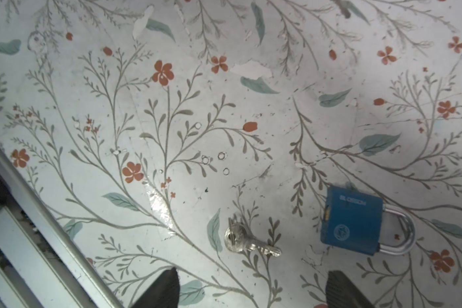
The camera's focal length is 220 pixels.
To centre the blue padlock in the next shot, should the wrist yaw right or left?
A: right
B: left

A: right

Which direction, left or right, in the camera's frame, would you tell someone to slide the blue padlock so it sits level with the gripper side to side?
A: right
B: left

B: left

